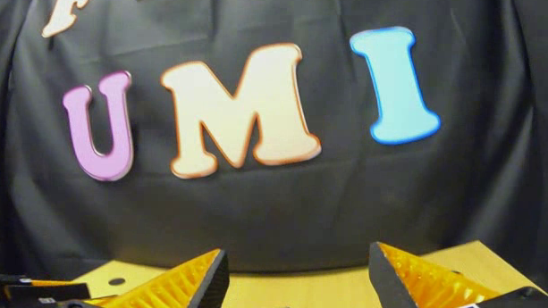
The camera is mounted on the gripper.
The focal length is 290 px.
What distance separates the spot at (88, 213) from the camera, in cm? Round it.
78 cm
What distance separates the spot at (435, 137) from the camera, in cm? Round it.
61 cm
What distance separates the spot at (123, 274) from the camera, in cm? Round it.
75 cm
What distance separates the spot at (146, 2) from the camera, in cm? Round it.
68 cm
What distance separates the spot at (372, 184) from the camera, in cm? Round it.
65 cm
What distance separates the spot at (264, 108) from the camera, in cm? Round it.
67 cm
